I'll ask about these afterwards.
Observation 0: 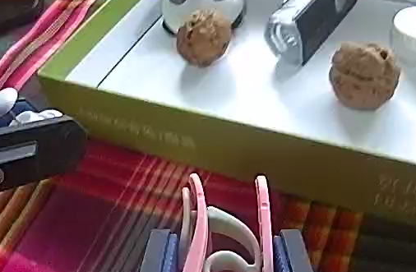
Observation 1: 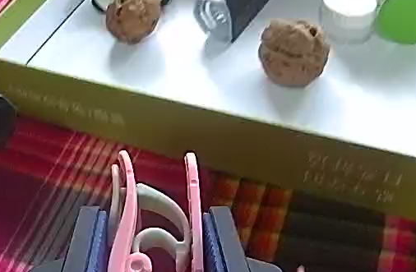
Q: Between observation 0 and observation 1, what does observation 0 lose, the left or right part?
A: Right
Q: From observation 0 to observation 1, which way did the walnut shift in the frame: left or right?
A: Left
